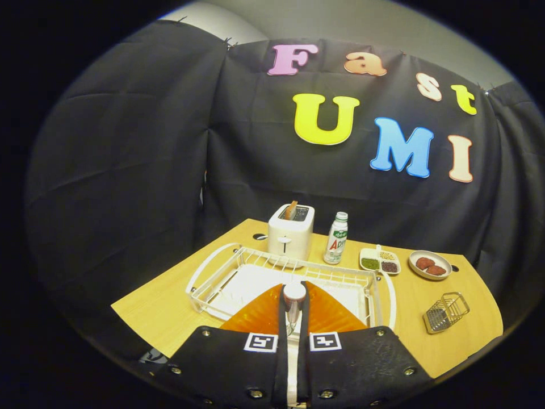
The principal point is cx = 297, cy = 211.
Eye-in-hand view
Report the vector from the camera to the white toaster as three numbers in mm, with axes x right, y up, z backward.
(-16, -64, -488)
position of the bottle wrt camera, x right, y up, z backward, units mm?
(114, -93, -537)
